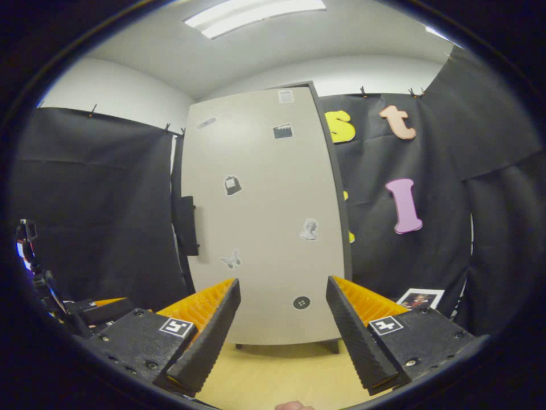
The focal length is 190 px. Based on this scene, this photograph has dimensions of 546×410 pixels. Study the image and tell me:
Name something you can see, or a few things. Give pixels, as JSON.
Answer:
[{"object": "cabinet door", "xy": [261, 227]}, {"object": "handle", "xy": [187, 225]}, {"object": "picture cover", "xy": [420, 297]}]

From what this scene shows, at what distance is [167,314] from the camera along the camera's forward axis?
0.078m

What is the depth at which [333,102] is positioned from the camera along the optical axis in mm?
1018

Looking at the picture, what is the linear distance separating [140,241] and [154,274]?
0.569 feet

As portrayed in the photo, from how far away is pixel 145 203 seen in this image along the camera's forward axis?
2.192 ft

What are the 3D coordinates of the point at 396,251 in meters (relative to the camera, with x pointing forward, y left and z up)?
(0.764, -0.646, -0.276)

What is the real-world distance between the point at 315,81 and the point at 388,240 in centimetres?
151.8

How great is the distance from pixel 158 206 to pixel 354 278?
41.87 inches

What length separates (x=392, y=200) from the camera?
80.9cm

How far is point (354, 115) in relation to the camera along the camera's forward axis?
0.950m

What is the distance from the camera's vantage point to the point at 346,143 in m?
0.954

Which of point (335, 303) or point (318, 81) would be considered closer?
point (335, 303)

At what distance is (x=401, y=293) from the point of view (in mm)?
711

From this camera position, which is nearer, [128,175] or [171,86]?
[128,175]

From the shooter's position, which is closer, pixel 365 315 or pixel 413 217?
pixel 365 315

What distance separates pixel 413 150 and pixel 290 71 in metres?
1.452

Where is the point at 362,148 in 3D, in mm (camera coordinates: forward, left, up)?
(913, -513, 374)

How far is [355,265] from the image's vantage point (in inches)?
33.47
